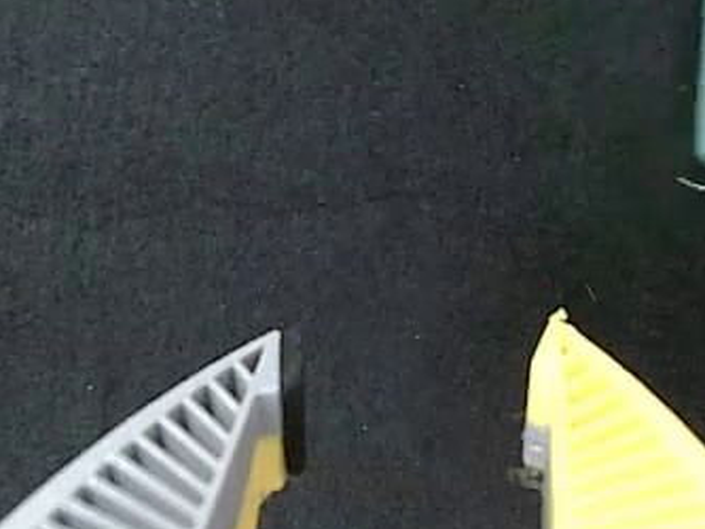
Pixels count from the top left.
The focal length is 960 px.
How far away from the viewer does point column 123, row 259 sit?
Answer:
220mm.
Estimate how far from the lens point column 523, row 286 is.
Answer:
222mm.
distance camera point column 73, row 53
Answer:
230mm.
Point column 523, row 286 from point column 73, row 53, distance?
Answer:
121mm.
